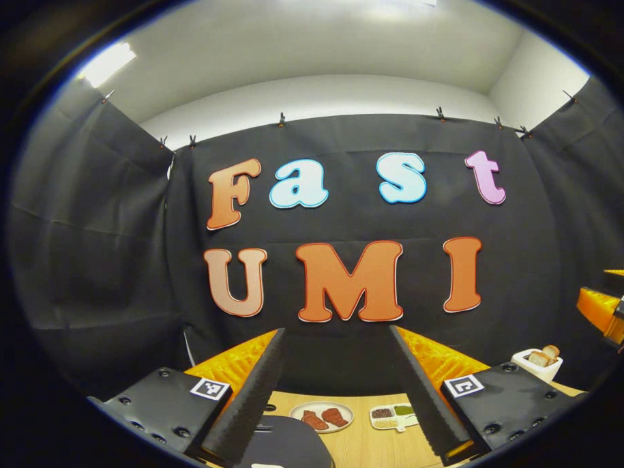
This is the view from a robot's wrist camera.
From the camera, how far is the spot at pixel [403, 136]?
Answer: 78.7 cm
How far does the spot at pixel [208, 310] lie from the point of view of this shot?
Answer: 90.0 cm
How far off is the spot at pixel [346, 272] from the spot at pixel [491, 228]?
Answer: 56.7 cm
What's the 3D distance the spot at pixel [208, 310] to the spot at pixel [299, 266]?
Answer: 55.5 cm
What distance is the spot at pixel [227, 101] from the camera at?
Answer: 126.0 cm
